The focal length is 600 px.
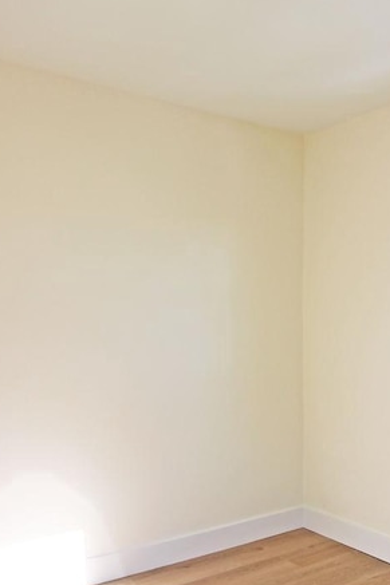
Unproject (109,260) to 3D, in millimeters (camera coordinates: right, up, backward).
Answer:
(-421, 146, -3225)

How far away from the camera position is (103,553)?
309cm

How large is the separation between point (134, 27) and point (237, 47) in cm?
44

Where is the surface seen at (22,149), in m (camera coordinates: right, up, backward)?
(-0.78, 0.64, -3.05)

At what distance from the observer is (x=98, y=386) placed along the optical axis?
316cm

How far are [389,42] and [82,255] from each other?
172cm

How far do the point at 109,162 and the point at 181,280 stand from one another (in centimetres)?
71

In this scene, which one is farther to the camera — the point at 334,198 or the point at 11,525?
the point at 334,198

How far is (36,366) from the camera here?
3.01 meters

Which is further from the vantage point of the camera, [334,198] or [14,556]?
[334,198]

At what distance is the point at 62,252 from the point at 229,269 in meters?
0.98

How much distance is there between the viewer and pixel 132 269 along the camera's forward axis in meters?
3.28

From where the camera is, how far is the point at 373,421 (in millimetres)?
3328

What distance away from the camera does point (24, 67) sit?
3077 mm

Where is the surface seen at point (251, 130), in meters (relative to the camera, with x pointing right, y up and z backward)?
(0.36, 0.95, -3.75)

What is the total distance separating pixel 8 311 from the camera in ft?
9.74

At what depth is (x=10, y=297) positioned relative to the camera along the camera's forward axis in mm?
2976

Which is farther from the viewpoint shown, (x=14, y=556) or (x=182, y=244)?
(x=182, y=244)

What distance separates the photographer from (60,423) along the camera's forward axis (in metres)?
3.05

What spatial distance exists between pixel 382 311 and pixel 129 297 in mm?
1390

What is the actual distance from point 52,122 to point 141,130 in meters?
0.46
